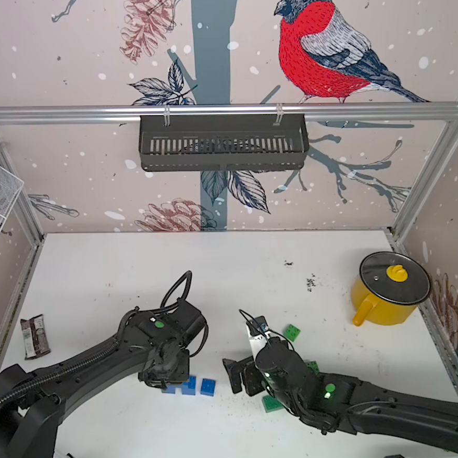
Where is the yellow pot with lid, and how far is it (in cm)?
(390, 287), 94.5 cm
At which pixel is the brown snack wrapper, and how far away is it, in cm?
(34, 336), 98.2 cm
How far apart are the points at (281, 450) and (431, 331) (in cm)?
53.8
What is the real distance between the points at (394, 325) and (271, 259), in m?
0.380
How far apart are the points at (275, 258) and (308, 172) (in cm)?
27.1
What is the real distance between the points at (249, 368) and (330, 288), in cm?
48.9
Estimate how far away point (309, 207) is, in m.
1.211
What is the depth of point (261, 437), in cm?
83.8
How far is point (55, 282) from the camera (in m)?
1.116
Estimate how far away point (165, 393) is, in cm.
89.1
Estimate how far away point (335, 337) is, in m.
0.988
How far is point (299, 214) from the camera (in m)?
1.229
